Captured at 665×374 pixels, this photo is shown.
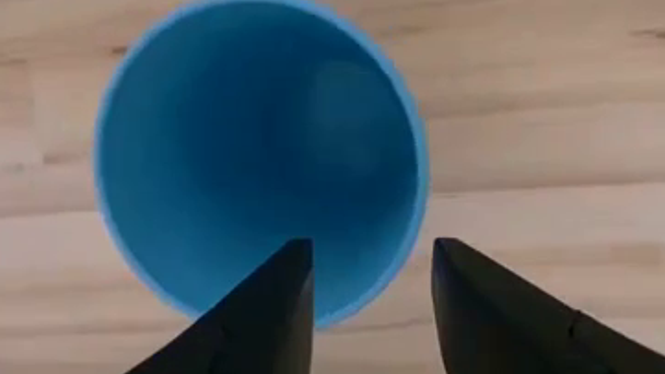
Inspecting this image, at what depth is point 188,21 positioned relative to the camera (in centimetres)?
13.3

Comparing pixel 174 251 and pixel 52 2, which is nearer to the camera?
pixel 174 251

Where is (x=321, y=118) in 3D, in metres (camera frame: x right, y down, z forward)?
(-0.004, -0.026, 0.230)

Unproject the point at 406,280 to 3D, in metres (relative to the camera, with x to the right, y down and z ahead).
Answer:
(0.029, 0.037, 0.240)

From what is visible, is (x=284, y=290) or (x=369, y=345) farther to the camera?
(x=369, y=345)

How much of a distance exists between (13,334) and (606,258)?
26.3cm

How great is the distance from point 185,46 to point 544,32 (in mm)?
132

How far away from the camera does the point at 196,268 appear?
0.154 meters

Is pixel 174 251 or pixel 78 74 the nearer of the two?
pixel 174 251

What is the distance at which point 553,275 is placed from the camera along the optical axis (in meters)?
0.227

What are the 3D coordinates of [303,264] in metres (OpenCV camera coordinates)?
(-0.005, 0.012, 0.093)

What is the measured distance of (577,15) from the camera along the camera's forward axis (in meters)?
0.208

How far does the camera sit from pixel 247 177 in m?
0.207

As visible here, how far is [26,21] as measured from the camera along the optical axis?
0.250 meters

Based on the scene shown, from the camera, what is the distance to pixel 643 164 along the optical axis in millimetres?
213

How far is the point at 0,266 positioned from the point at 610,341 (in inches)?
10.98

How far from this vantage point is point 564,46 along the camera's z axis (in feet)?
0.692

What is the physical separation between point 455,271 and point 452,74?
142 millimetres

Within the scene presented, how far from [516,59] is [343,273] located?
0.110 meters

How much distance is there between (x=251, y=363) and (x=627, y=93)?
0.630 feet

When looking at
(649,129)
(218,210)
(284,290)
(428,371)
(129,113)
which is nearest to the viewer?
(284,290)

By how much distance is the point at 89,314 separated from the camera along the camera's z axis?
27.1cm

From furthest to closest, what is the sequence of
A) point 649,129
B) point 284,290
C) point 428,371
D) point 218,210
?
point 428,371 > point 649,129 > point 218,210 > point 284,290
